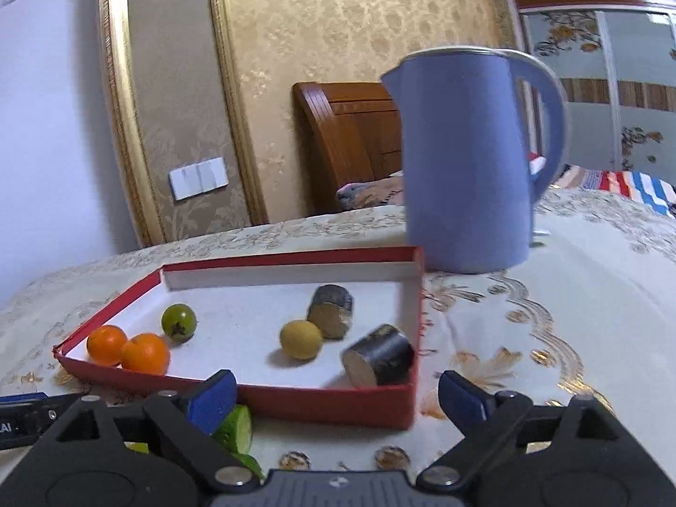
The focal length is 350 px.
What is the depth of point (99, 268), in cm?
60.9
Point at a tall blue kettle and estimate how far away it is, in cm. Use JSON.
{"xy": [472, 194], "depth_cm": 32.0}
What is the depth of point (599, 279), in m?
0.282
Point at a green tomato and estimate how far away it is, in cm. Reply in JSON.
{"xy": [180, 320], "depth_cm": 29.5}
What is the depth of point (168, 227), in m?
0.936
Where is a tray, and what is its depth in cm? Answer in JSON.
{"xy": [243, 301], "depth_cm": 36.1}
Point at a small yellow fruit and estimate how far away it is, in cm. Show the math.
Position in the image: (300, 339)
Endpoints: (280, 332), (320, 347)
Size in pixels = sqrt((320 - 280)**2 + (347 - 332)**2) = 43 px
Real size ~ 3.1 cm
Depth = focal length * real size / size in pixels = 350 * 3.1 / 43 = 25.2 cm
